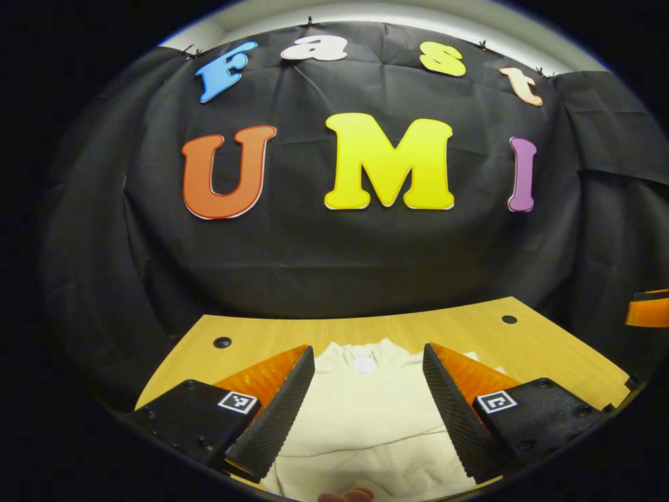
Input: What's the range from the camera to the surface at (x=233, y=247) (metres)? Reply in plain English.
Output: The surface at (x=233, y=247) sits about 0.595 meters away.
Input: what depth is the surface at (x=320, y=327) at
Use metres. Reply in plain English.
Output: Around 0.552 meters.
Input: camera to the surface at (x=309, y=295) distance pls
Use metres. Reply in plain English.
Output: Roughly 0.628 meters.
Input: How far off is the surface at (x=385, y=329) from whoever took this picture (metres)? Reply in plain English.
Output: It's roughly 0.523 meters from the lens.
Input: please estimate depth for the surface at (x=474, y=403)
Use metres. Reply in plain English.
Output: Depth: 0.056 meters.
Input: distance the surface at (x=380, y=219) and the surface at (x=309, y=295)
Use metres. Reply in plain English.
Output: Roughly 0.312 meters in a straight line.
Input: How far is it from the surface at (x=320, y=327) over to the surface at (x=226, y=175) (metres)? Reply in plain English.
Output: 0.544 meters
